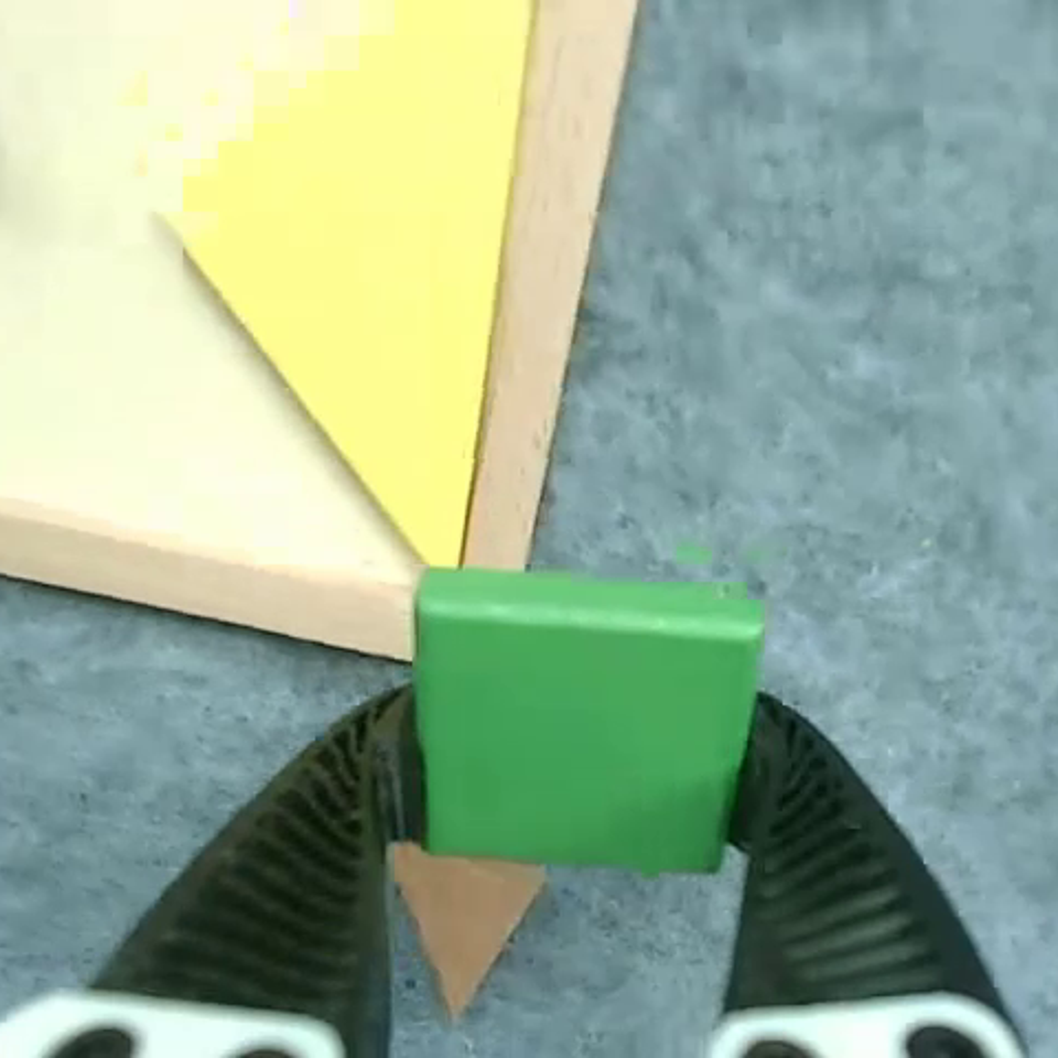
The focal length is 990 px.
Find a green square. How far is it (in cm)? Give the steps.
Location: (583, 715)
Edge pixels: (415, 711), (748, 732)
Size in the image = √((748 - 415)² + (732 - 711)²) = 334 px
Physical size ≈ 3.7 cm
Depth = focal length · physical size / size in the image = 990 · 3.7 / 334 = 11.0 cm
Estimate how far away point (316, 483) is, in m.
0.158
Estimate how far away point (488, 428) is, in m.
0.150
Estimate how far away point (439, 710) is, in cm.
11.0
